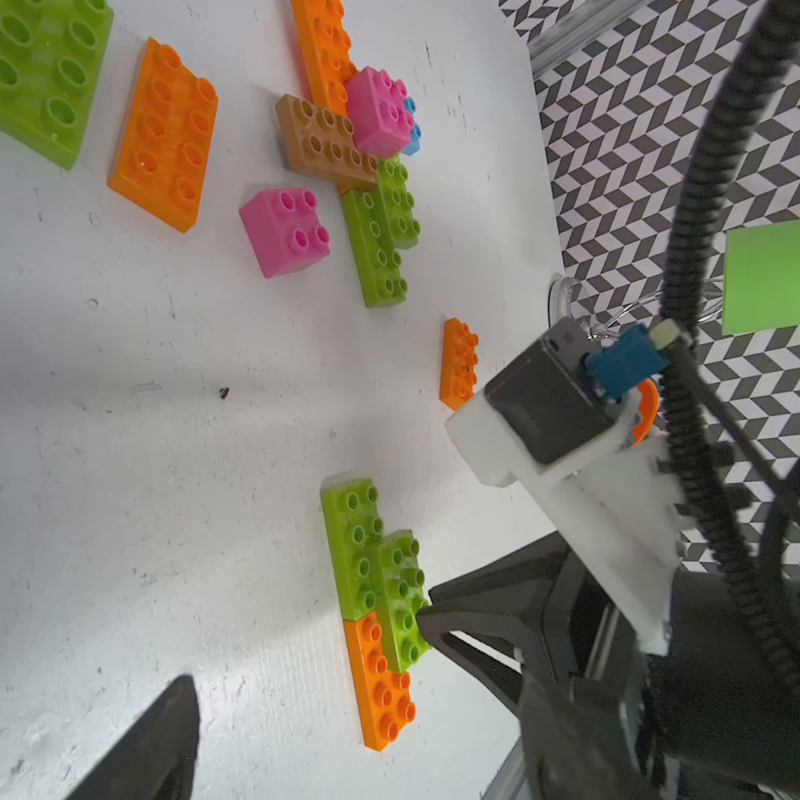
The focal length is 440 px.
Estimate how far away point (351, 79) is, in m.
0.255
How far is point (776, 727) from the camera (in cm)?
11.9
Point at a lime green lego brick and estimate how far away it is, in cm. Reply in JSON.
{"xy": [31, 76], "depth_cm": 14.8}
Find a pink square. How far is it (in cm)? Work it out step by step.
Location: (289, 235)
Edge pixels: (251, 241), (317, 216)
Size in pixels = sqrt((317 - 251)^2 + (241 - 216)^2) = 71 px
Actual size: about 3.6 cm
Distance from the camera = focal length * actual size / size in pixels = 440 * 3.6 / 71 = 22.3 cm
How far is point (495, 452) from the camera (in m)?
0.145
